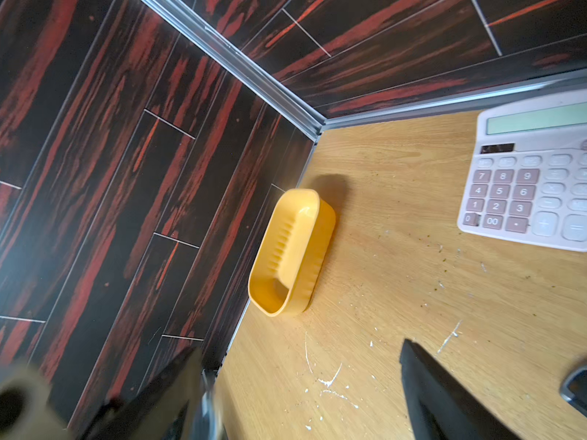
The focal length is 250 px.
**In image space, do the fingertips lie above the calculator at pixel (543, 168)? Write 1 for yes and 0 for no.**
0.

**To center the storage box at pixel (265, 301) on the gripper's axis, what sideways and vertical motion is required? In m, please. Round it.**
Shift 0.06 meters left and 0.29 meters down.

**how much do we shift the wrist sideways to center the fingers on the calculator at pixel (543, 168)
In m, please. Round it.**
Around 0.26 meters right.

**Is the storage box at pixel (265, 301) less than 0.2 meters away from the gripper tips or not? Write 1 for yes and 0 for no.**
0

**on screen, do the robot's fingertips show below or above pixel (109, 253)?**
The robot's fingertips appear below pixel (109, 253) in the camera image.

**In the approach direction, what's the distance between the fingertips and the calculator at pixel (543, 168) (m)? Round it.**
Close to 0.20 meters.

